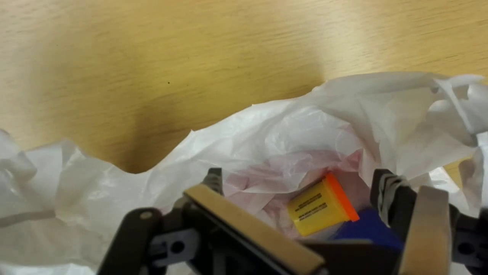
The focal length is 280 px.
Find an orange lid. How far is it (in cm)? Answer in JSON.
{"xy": [341, 196], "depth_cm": 24.5}
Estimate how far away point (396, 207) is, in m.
0.138
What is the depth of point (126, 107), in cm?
25.6
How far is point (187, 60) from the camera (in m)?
0.248
